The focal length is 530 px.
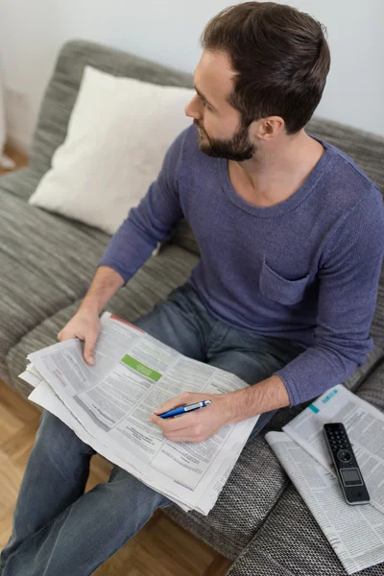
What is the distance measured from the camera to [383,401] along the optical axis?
4.30ft

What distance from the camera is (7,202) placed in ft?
6.07

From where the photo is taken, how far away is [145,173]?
1.68 m

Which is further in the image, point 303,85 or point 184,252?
point 184,252

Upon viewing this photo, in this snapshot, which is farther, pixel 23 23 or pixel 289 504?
pixel 23 23

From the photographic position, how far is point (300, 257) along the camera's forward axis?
1138 mm

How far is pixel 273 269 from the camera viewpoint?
1186 mm

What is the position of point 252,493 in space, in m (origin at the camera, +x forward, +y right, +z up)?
(1.09, 0.12, -0.42)

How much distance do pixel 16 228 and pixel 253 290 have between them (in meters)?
0.88

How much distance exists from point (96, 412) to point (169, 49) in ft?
4.82

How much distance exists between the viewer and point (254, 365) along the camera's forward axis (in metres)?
1.24

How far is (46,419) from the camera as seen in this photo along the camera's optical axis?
1091 mm

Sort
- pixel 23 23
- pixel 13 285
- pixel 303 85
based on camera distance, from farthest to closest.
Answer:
pixel 23 23 > pixel 13 285 > pixel 303 85

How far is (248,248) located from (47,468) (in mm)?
628

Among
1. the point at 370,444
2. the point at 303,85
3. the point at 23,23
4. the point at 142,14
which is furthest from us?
the point at 23,23

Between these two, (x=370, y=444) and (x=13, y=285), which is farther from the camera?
(x=13, y=285)

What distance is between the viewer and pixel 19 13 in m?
2.41

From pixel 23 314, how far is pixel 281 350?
2.30 feet

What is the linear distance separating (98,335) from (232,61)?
0.64 m

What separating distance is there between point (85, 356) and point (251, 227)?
1.50 feet

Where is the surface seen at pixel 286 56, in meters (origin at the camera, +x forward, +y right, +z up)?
(0.93, 0.17, 0.41)

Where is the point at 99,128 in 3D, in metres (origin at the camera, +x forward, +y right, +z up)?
(1.75, -0.31, 0.53)

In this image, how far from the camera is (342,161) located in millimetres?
1097
